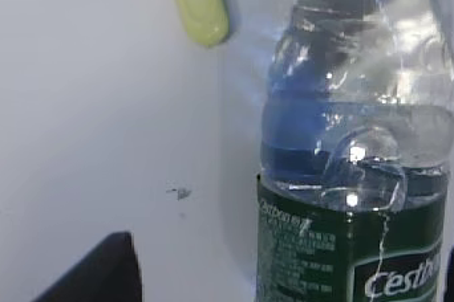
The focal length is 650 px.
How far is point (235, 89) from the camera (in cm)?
23.2
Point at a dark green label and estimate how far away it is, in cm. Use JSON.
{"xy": [348, 280], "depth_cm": 19.0}
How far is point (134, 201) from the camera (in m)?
0.247
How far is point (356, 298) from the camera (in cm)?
19.2
